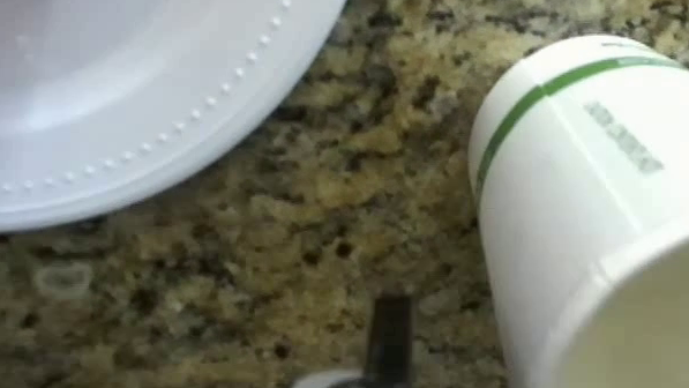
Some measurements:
> How far is pixel (541, 133) located from pixel (135, 277)?
a) 11.8 centimeters b) 19.6 centimeters
a
> I want to know how far pixel (434, 137) is from the camera.
a) 12.1 centimeters b) 21.8 centimeters c) 3.7 centimeters d) 6.6 centimeters
b
> How much distance lies between pixel (96, 236) and pixel (376, 360), point to point?
a) 18.5 centimeters b) 11.5 centimeters
b
> Work out how far pixel (376, 360) is from the camera's viewpoint.
a) 24.9 centimeters b) 13.3 centimeters
b
> Given pixel (181, 378) and pixel (541, 133), return the one farther from the camera.
a) pixel (181, 378) b) pixel (541, 133)
a
> Pixel (96, 236) — depth?
a) 22.5 centimeters b) 41.3 centimeters
a
> How far into the scene is pixel (307, 191), counting from the camera?
a) 15.6 centimeters b) 22.3 centimeters
b
> how far away is pixel (135, 277) from the camera in this shot
a) 23.1 centimeters b) 42.9 centimeters
a
